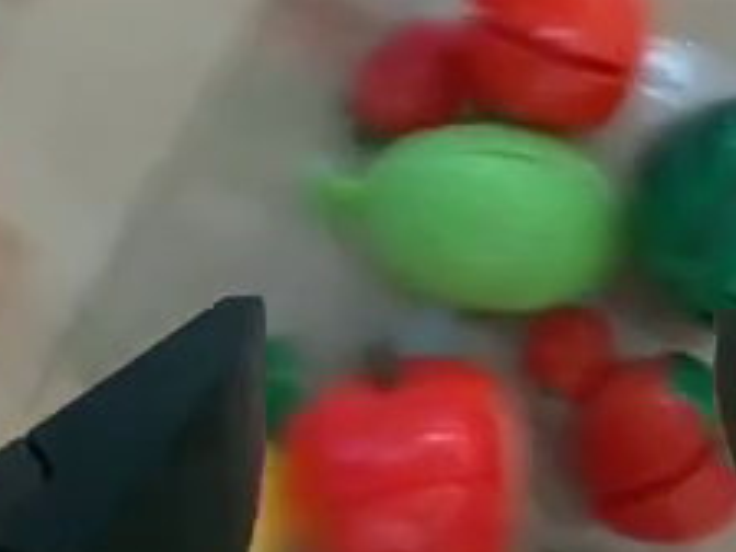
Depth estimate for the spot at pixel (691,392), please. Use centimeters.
26.6 centimeters
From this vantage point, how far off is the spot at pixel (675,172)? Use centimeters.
25.7 centimeters
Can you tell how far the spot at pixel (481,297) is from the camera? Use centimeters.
26.6 centimeters
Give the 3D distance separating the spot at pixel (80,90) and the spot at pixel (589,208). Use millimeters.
155 millimeters
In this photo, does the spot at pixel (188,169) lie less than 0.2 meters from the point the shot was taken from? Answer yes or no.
no
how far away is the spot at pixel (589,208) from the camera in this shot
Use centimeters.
27.0 centimeters
